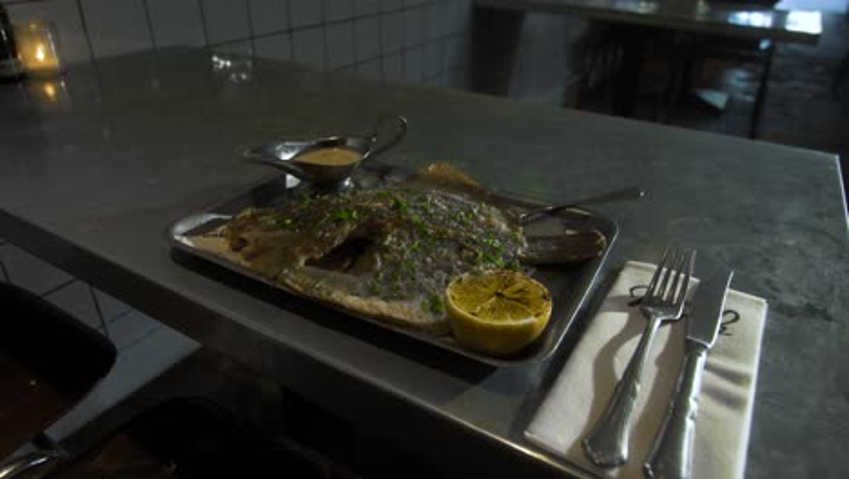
What's the overall length of the cooked whole fish?
About 29.0 cm.
the lit candle how wide
About 4.8 cm.
Looking at the charred lemon slice, how wide is it?
About 6.1 cm.
Where along the depth axis is the charred lemon slice, counting from the camera?
About 44.3 cm.
